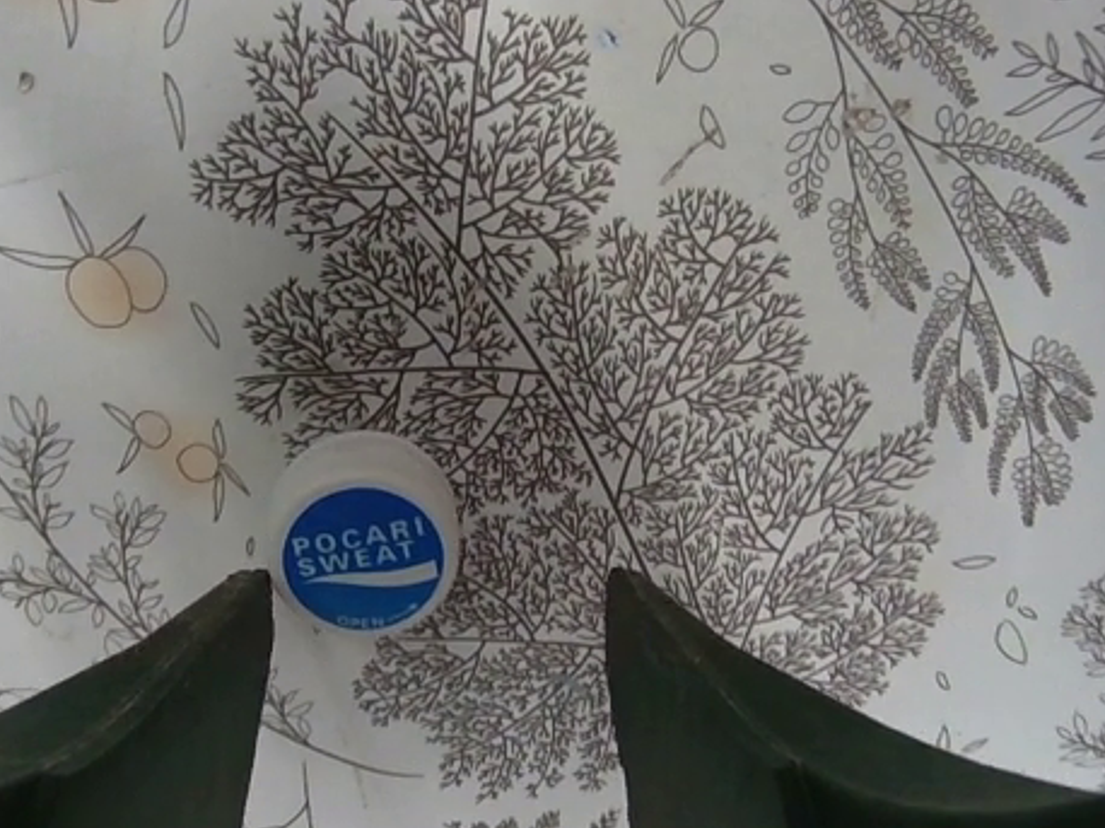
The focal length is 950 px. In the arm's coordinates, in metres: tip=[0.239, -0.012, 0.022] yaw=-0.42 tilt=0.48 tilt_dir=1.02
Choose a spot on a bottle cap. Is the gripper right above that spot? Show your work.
Bottle cap: pixel (365, 525)
Going straight down, the gripper lands at: (436, 591)
Gap right in the picture ≈ -0.011 m
Gap up in the picture ≈ 0.012 m
Picture right, in the arm's axes = (cos(yaw), sin(yaw)) = (cos(-0.42), sin(-0.42)) = (0.913, -0.408)
Picture up, in the arm's axes = (-sin(yaw), cos(yaw)) = (0.408, 0.913)
Move = gap right · picture right + gap up · picture up = -0.011 · (0.913, -0.408) + 0.012 · (0.408, 0.913) = (-0.005, 0.015) m
Target = tip + move = (0.239, -0.012) + (-0.005, 0.015) = (0.234, 0.003) m
Length of the move = √((-0.005)² + 0.015²) = 0.016 m
Lined up (within 0.02 m)? 0.016 < 0.02, so yes
